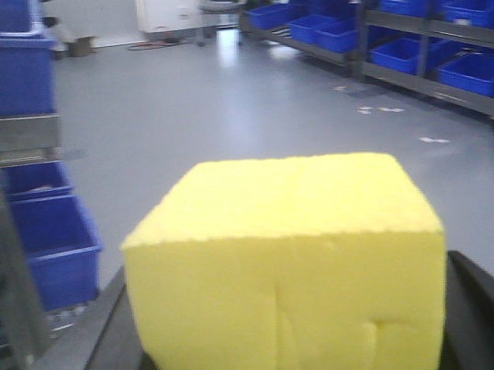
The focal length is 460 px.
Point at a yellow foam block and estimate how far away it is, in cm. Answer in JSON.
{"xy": [286, 268], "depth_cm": 7.4}
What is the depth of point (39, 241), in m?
1.494
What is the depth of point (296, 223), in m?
0.076
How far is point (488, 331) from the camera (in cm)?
8.5
